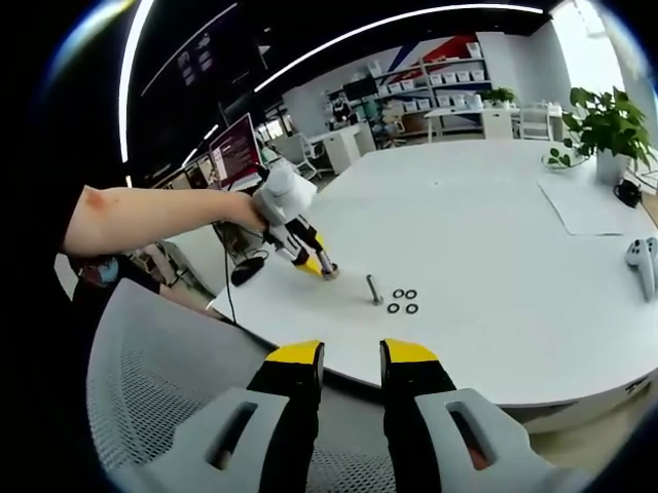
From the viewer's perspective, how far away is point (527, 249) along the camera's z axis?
0.291m

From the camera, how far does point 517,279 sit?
0.850 feet

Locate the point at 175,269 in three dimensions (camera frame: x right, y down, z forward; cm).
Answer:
(-292.4, 40.9, 289.5)

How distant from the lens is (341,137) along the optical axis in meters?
3.371

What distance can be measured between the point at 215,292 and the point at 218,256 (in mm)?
399

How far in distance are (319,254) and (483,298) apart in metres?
0.295

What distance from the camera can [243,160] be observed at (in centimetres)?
72.2

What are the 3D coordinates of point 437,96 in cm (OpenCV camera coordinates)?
(219.6, -353.9, 384.5)

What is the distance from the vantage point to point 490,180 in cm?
52.3

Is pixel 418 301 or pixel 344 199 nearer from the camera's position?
pixel 418 301

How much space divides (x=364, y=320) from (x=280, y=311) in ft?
0.578

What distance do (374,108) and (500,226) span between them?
4.159 meters

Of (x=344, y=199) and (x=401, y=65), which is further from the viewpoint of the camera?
(x=401, y=65)

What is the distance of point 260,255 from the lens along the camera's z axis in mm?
628

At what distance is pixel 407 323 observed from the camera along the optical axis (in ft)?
0.950

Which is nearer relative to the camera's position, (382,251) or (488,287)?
(488,287)

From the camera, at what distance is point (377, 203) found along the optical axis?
24.70 inches
